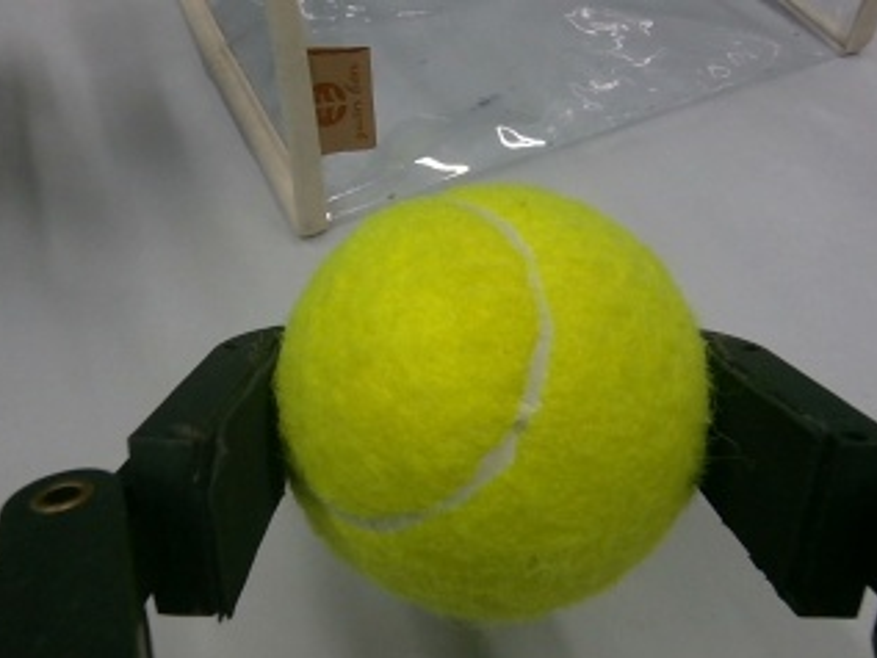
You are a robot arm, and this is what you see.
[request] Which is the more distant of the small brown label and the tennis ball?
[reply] the small brown label
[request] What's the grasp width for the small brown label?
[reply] 1.6 centimetres
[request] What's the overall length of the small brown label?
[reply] 3.0 centimetres
